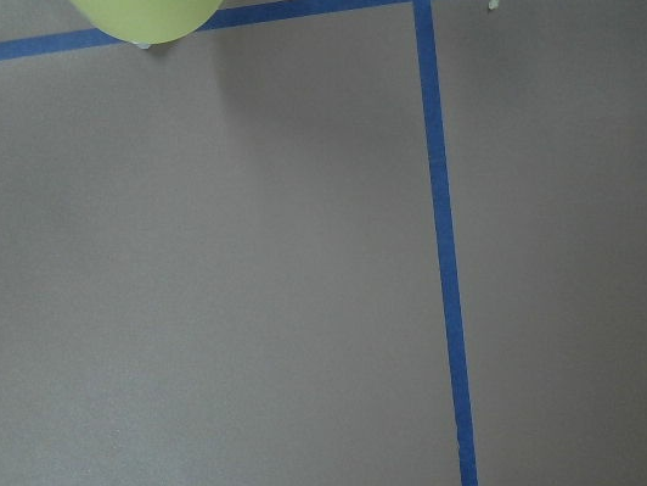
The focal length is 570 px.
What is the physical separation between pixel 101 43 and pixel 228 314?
6.81 inches

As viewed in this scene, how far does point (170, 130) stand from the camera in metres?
0.326

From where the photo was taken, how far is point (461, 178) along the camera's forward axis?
0.327 meters

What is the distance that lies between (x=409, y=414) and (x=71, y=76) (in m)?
0.282

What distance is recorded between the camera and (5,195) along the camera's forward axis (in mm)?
330

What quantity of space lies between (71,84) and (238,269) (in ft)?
0.474

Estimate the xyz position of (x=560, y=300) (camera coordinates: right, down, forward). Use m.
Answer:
(0.138, 0.033, 0.335)

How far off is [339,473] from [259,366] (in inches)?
3.27

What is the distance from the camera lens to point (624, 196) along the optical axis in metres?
0.328

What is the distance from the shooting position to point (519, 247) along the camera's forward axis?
331mm

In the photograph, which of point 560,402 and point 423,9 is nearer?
point 423,9

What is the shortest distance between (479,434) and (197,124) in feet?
0.816

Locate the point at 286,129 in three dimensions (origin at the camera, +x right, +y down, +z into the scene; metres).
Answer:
(-0.021, -0.065, 0.325)

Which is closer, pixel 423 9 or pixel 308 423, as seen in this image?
pixel 423 9

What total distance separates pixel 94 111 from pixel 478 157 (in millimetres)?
223

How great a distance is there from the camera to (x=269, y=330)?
0.338 metres

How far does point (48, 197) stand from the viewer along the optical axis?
33.0cm

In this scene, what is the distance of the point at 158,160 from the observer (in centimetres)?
32.7

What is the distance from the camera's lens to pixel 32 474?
350mm

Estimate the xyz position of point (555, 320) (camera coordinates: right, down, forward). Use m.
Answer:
(0.136, 0.046, 0.336)
